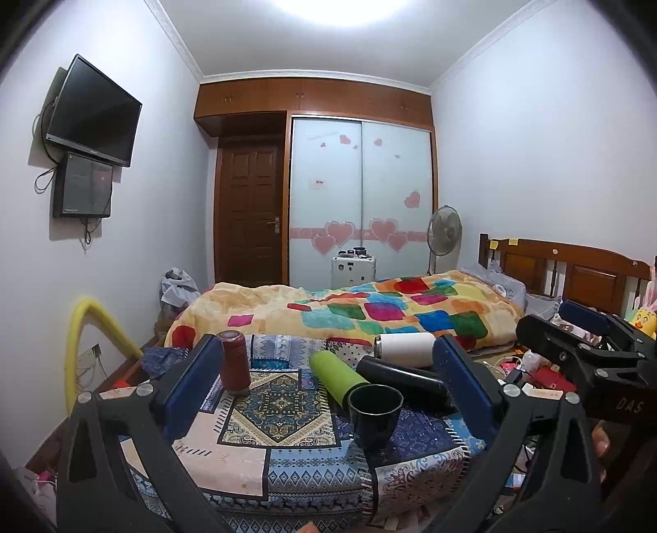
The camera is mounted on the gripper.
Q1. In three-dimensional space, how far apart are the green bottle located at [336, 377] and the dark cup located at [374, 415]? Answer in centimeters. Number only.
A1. 15.9

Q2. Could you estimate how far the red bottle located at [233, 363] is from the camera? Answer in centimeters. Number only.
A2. 40.7

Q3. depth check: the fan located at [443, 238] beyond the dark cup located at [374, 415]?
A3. yes

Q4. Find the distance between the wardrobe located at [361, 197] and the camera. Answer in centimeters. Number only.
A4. 237.2

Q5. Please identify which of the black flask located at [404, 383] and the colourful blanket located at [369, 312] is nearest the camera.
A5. black flask

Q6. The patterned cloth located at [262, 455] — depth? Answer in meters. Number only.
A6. 0.272

